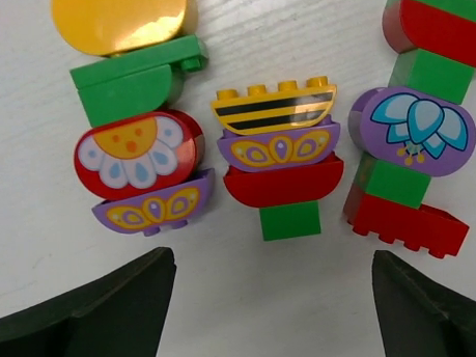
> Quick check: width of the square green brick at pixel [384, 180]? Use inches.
around 0.8in
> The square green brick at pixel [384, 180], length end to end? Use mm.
around 40mm
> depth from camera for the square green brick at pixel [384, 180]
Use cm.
around 22.3cm
